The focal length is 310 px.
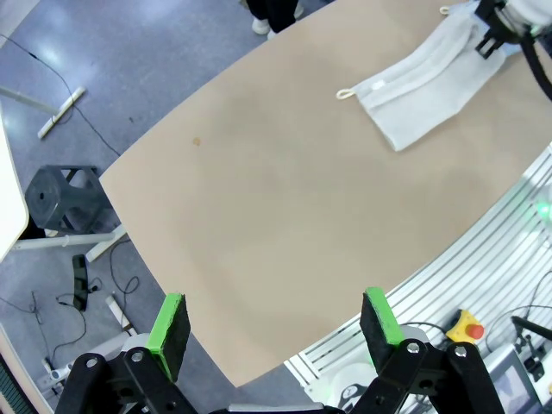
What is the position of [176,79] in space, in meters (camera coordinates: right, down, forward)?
(-0.572, -0.766, 1.630)

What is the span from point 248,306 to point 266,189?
0.809 feet

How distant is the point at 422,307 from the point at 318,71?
626mm

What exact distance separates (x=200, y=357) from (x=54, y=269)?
3.815 ft

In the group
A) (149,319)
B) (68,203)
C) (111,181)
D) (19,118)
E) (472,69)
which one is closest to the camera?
(472,69)

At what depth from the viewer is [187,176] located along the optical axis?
2.168ft

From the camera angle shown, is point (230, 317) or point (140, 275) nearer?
point (230, 317)

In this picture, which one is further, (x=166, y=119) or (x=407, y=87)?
(x=166, y=119)

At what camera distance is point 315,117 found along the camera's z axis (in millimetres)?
630

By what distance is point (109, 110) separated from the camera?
5.533 feet

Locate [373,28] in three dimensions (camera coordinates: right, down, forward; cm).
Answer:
(22.6, -43.1, 61.8)

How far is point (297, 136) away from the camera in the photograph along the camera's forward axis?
2.077ft

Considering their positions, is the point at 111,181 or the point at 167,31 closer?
the point at 111,181

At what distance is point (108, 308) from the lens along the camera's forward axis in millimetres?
1652

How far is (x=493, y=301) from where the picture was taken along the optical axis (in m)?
0.693

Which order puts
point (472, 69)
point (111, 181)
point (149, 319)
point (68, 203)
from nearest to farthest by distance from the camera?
1. point (472, 69)
2. point (111, 181)
3. point (68, 203)
4. point (149, 319)

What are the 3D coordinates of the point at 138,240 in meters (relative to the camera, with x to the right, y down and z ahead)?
(-0.316, 0.062, 0.672)

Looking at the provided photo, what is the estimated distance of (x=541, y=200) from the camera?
670mm

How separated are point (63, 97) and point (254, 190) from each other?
1.998 m

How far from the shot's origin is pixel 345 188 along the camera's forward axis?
61.8 cm

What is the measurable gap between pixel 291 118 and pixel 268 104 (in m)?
0.060

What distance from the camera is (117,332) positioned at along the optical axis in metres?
1.640

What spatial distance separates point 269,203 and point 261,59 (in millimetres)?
330
